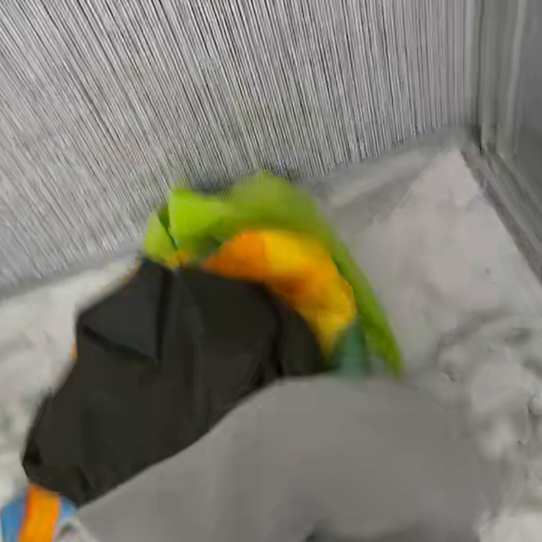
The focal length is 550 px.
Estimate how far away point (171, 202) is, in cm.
57.3
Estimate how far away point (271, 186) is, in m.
0.592
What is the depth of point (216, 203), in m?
0.555
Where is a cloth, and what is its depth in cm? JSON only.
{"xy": [188, 339], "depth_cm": 35.5}
